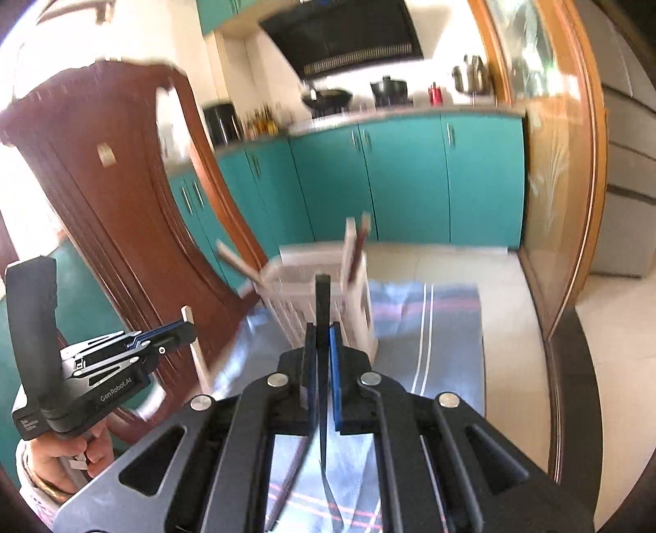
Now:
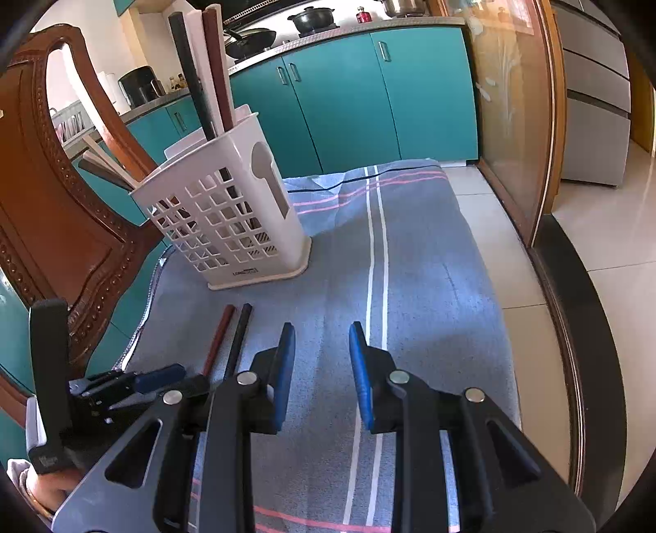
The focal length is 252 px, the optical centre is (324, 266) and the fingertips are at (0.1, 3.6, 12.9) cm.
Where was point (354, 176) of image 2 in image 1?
[416, 296]
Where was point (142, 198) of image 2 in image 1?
[269, 295]
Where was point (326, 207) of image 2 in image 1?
[392, 317]
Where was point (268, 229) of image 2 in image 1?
[358, 339]
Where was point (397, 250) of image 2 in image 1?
[435, 365]
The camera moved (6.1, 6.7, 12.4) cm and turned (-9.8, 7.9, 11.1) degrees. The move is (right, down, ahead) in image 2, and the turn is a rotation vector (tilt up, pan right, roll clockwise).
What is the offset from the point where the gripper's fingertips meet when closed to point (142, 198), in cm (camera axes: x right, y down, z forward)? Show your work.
Match in image 1: (269, 295)
Lens distortion: too large to triangulate
Depth by eye ≈ 19.2 cm
Right of the camera ≈ -17.9 cm
Down from the camera ≈ -6.7 cm
Offset = (right, down, depth) - fingertips = (-17.9, -6.7, 19.2) - (0.1, 3.6, 12.9) = (-18.0, -10.3, 6.3) cm
If I closed now, would that point be between the fingertips? no
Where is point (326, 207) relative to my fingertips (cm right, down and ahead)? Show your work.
Match in image 1: (392, 317)
Lens distortion: small
Corrected for the turn = (392, 317) rotated by (9.8, -7.9, -11.1) degrees = (359, 263)
Shift in y = 263 - 207 = 56 px
Pixels from centre = 263 - 266 = -3 px
Depth = (focal length · move down - pixels from centre · move ahead) / shift = (252 · 6.7 - (-3) · 12.4) / 56 = (1688.4 - (-37.2)) / 56 = 1725.6 / 56 = 30.8 cm
Right of the camera ≈ 0.3 cm
Down from the camera ≈ -7.4 cm
Offset = (right, down, depth) - fingertips = (0.3, -7.4, 30.8) - (0.1, 3.6, 12.9) = (0.2, -11.0, 17.9) cm
If I closed now, would that point be between the fingertips? no
